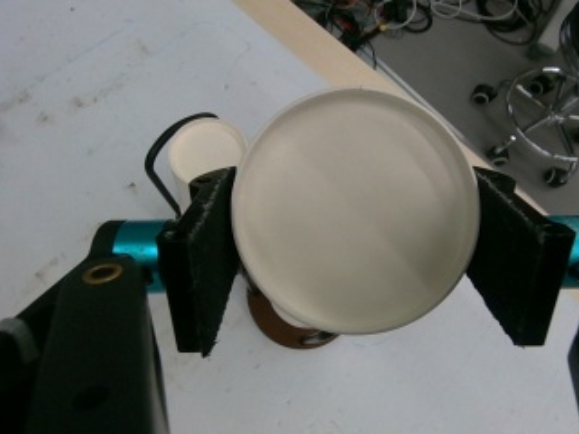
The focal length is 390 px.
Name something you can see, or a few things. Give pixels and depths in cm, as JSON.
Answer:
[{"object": "plain white paper cup", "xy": [357, 212], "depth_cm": 9.8}, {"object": "white table cover", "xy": [67, 109], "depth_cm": 44.6}]

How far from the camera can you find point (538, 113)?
121.3 centimetres

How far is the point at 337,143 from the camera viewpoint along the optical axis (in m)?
0.10

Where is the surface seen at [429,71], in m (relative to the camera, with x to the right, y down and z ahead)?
(0.471, -0.489, 1.285)

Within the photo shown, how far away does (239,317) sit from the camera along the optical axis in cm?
38.1

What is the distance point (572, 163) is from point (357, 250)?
1.25 meters

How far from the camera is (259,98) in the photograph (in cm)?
46.2

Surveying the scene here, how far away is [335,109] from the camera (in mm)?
98

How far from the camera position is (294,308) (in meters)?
0.10

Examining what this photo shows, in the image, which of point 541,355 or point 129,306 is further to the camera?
point 541,355

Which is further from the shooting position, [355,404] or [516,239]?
[355,404]

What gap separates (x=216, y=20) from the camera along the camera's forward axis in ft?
1.63

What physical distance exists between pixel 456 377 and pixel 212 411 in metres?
0.23

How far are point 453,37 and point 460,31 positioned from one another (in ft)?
0.13

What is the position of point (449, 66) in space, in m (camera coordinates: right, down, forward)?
(0.544, -0.514, 1.296)

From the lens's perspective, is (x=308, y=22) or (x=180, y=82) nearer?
(x=180, y=82)

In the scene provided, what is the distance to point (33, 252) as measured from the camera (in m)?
0.39

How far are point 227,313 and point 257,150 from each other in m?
0.31
